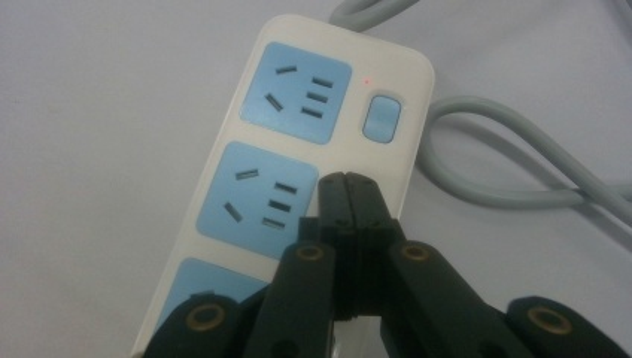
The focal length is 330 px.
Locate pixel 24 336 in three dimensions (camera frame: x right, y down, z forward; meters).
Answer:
(-0.115, 0.062, 0.128)

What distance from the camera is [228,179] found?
0.112 meters

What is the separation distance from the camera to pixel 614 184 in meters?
0.146

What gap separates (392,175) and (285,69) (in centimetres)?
5.6

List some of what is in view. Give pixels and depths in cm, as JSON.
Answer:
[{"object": "blue switch", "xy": [382, 117], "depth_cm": 11.9}, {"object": "strip", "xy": [389, 164], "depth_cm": 11.6}, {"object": "red light", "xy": [365, 81], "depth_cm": 12.2}]

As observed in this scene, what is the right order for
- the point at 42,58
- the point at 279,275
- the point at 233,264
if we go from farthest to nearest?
the point at 42,58
the point at 233,264
the point at 279,275

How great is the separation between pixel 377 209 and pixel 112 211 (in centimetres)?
11.8

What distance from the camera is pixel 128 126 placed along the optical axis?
0.146 metres

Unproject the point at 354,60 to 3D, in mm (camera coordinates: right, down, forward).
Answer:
(15, -45, 123)

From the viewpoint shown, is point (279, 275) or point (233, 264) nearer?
point (279, 275)

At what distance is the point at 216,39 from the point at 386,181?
0.108 m

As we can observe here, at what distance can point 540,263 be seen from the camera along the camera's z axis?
0.451 ft

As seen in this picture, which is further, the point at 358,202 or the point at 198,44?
the point at 198,44

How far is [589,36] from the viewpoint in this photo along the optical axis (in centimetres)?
16.1

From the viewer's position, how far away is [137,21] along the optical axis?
15.7 cm

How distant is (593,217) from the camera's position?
141 millimetres

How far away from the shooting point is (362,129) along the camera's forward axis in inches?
4.65

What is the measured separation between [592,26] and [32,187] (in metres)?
0.275
